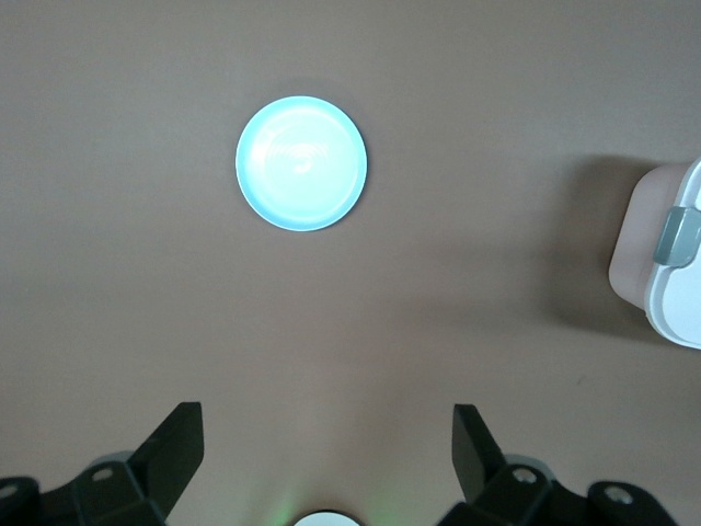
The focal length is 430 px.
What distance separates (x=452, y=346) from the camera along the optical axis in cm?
65.7

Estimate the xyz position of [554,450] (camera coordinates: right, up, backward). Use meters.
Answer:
(0.327, -0.298, -0.685)

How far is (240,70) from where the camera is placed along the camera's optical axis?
0.592 meters

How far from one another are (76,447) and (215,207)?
0.482 metres

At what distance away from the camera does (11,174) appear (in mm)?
629

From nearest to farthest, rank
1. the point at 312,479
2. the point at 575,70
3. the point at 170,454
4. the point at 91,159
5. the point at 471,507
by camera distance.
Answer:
the point at 471,507
the point at 170,454
the point at 575,70
the point at 91,159
the point at 312,479

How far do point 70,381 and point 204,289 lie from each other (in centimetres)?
28.2

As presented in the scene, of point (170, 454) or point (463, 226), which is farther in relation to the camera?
point (463, 226)

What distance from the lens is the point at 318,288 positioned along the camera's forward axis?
0.647 metres

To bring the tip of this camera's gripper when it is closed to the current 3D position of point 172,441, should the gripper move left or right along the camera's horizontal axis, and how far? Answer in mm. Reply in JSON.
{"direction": "left", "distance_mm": 44}

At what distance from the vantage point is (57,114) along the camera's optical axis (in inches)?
24.04

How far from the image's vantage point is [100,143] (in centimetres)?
61.6

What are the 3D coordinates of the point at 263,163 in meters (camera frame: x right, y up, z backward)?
(-0.129, 0.148, -0.606)

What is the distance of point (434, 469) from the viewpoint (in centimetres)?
69.8

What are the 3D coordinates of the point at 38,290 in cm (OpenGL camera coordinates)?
(-49.6, -3.7, -66.2)

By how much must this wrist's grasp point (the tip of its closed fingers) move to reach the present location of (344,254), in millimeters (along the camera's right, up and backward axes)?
(-4, 82, -471)

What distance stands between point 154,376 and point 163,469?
63.3cm

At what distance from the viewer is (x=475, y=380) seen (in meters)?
0.667

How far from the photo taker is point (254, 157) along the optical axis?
23.74 inches

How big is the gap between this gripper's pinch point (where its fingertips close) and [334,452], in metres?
0.586

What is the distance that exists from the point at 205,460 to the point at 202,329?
0.232m

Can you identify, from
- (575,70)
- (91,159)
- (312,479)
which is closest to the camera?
(575,70)

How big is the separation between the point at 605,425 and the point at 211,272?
66.6 cm

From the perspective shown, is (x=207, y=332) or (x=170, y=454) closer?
(x=170, y=454)

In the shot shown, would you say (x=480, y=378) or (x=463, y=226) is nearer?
(x=463, y=226)

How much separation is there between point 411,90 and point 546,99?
7.38 inches

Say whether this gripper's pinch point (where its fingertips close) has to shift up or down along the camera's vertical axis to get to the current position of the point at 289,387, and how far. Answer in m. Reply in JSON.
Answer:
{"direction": "down", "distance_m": 0.129}
